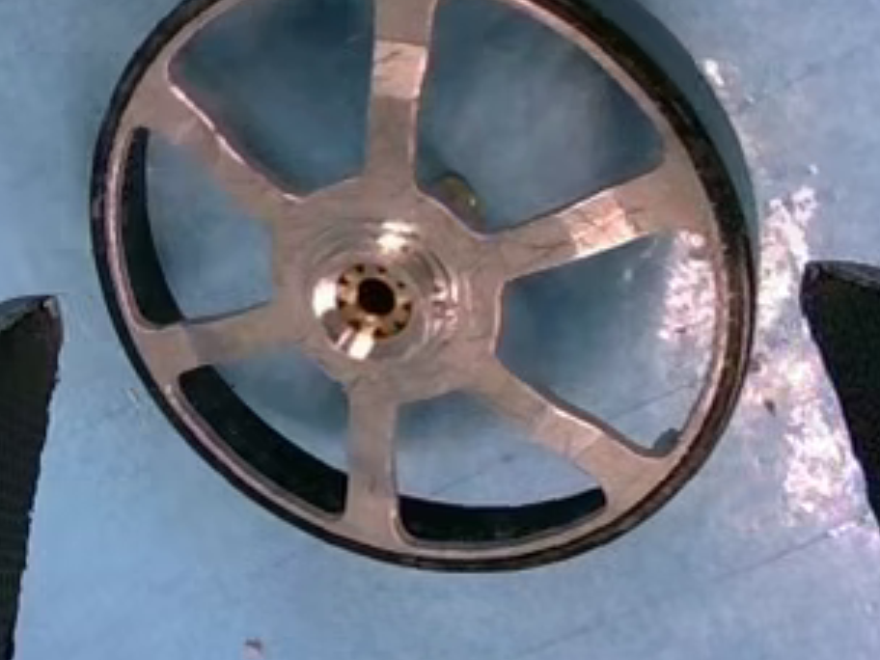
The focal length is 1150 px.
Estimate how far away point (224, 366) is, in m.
0.172
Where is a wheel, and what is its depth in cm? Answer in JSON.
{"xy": [392, 279], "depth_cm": 13.4}
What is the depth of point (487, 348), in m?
0.134
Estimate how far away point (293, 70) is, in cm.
15.4
